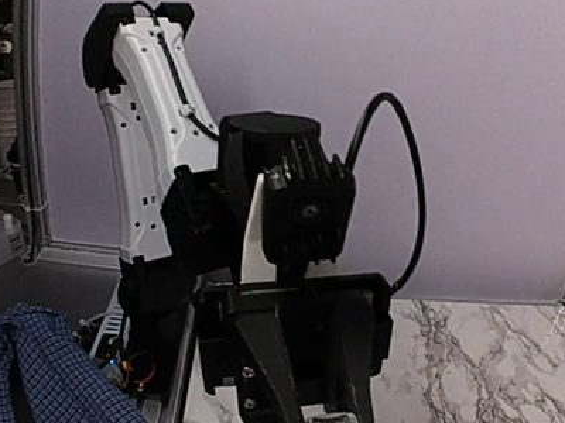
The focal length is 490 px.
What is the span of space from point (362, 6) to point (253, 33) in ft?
0.523

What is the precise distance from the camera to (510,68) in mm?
685

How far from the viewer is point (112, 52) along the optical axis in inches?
17.54

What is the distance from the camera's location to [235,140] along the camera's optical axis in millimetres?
293

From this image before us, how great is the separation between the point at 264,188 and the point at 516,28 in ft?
2.138

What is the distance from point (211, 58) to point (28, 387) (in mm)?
494

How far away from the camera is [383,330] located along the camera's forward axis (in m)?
0.254

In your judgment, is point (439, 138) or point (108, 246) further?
point (108, 246)

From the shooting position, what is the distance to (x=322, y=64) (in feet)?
2.236

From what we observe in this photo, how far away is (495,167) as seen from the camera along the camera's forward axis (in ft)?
2.487

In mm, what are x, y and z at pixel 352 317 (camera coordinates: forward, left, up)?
(219, -32, -49)

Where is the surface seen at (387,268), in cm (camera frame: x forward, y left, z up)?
(83.5, -18.4, -10.0)

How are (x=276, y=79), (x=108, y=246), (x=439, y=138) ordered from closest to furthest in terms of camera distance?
1. (x=276, y=79)
2. (x=439, y=138)
3. (x=108, y=246)

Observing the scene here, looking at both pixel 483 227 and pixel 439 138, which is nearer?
pixel 439 138

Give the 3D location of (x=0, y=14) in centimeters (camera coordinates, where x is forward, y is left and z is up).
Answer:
(79.4, 55.7, 38.4)

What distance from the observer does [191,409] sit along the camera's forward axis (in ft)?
1.737

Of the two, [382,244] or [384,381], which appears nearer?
[384,381]

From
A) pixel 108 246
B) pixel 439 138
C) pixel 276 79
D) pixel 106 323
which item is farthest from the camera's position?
pixel 108 246

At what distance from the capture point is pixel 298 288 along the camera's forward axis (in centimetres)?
24.0

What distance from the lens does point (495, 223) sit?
806 mm

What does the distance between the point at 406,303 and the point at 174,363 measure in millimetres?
387

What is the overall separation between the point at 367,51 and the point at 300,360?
0.547 metres

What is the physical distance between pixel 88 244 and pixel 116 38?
45.9cm
